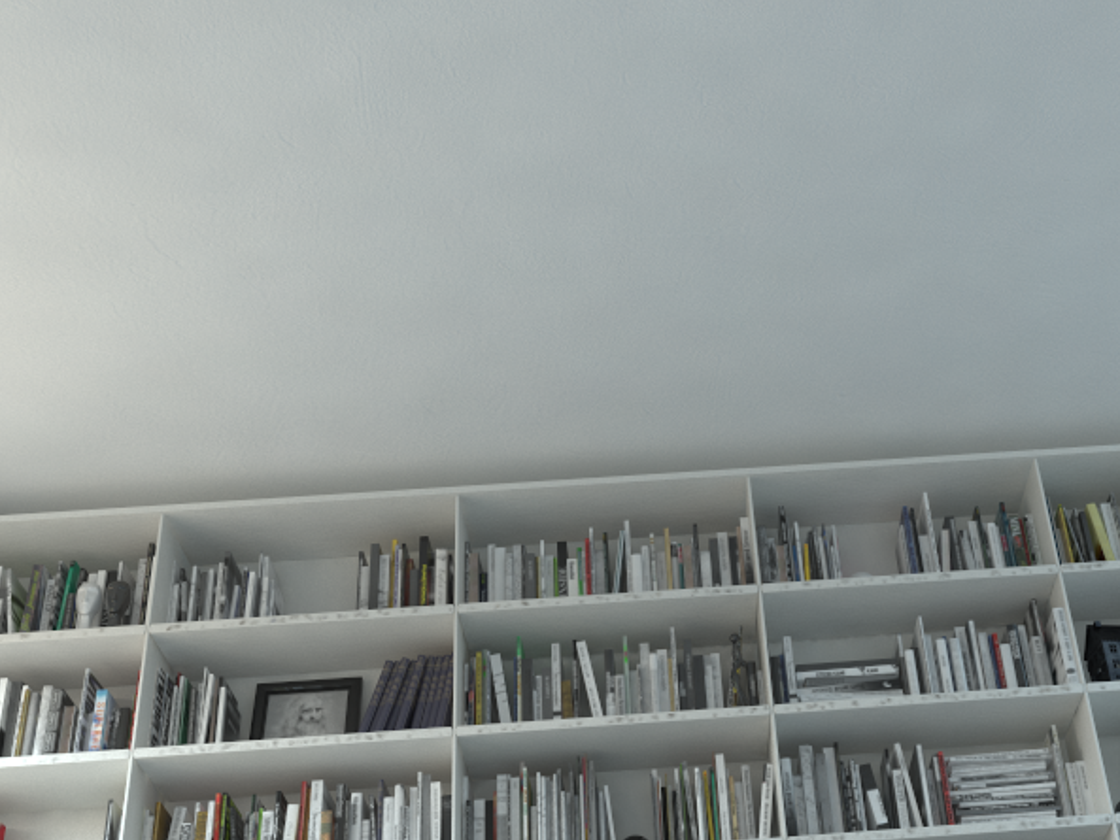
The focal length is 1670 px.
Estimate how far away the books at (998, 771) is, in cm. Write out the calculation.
Edge pixels: (949, 770), (1047, 771)
Actual size ≈ 26.6 cm
Size in pixels = √((1047 − 949)² + (771 − 770)²) = 98 px
Depth = focal length × actual size / size in pixels = 1670 × 26.6 / 98 = 453.3 cm
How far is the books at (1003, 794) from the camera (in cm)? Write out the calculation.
Edge pixels: (954, 793), (1054, 796)
Actual size ≈ 26.9 cm
Size in pixels = √((1054 − 954)² + (796 − 793)²) = 100 px
Depth = focal length × actual size / size in pixels = 1670 × 26.9 / 100 = 449.2 cm
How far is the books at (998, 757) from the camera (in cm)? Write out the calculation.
Edge pixels: (946, 760), (1049, 753)
Actual size ≈ 28.1 cm
Size in pixels = √((1049 − 946)² + (760 − 753)²) = 103 px
Depth = focal length × actual size / size in pixels = 1670 × 28.1 / 103 = 455.6 cm
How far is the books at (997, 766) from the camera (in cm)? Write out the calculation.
Edge pixels: (947, 769), (1048, 762)
Actual size ≈ 27.3 cm
Size in pixels = √((1048 − 947)² + (769 − 762)²) = 101 px
Depth = focal length × actual size / size in pixels = 1670 × 27.3 / 101 = 451.4 cm
